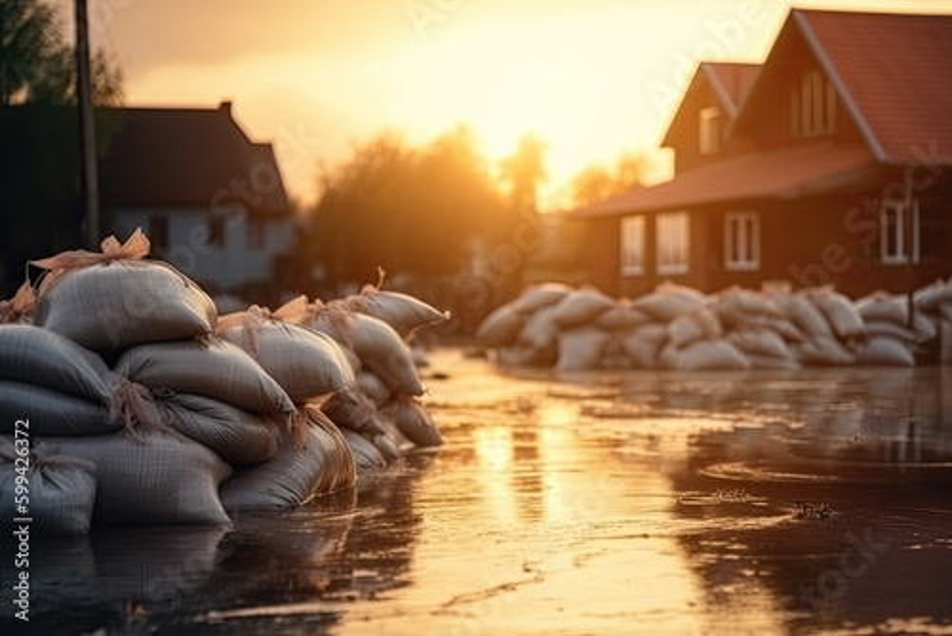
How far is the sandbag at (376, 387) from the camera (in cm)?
1118.0
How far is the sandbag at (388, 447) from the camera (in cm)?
1065.6
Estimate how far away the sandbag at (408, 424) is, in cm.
1162.5
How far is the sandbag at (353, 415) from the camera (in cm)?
1011.3
